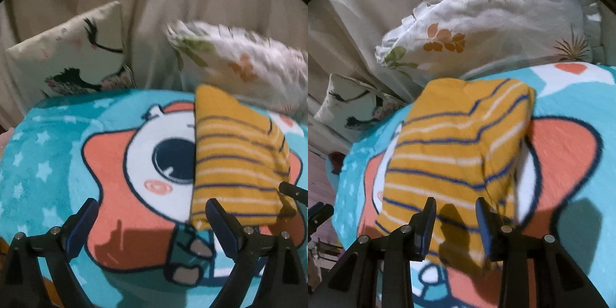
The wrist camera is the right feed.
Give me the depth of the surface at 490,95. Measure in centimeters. 17.1 cm
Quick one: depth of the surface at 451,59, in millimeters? 241 mm
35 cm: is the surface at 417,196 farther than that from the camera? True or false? false
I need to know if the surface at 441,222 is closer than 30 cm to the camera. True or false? true
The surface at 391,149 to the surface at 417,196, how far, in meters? 0.231 m
